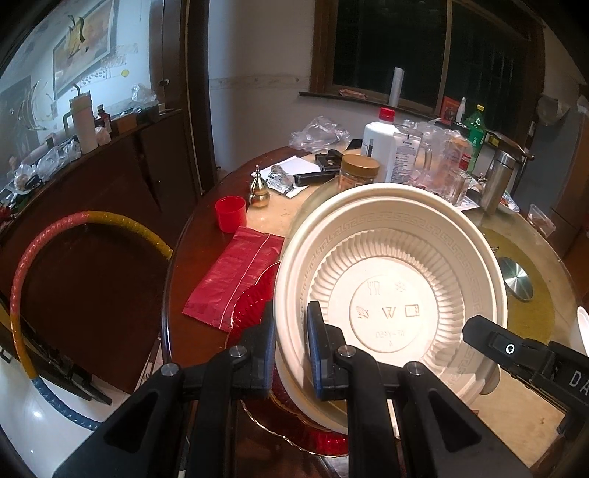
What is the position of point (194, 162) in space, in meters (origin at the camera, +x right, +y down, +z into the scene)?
(-0.637, -0.565, 1.313)

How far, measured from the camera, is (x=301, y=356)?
0.286ft

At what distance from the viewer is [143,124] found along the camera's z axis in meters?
0.776

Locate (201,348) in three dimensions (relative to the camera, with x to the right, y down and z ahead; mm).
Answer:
(-102, 113, 224)

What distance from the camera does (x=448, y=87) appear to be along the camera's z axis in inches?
38.34

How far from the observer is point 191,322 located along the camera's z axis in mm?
247

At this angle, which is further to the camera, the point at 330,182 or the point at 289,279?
the point at 330,182

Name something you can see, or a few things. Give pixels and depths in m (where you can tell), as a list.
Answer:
- cream plastic bowl (390, 279): 0.146 m
- hoop (41, 257)
- red plastic bag (236, 276): 0.285 m

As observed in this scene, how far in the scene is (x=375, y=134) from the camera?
34.7 centimetres

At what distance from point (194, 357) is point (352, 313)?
0.185 meters

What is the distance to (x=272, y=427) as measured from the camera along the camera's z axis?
0.371ft

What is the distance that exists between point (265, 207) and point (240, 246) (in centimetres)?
12.9

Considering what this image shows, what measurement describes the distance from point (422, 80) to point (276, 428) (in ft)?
5.861

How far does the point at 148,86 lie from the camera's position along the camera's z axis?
84.8 cm

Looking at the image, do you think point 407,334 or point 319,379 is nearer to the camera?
point 319,379

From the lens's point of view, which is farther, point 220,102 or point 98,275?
point 220,102

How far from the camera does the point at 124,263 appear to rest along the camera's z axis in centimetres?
75.1

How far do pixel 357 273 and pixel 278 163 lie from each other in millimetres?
490
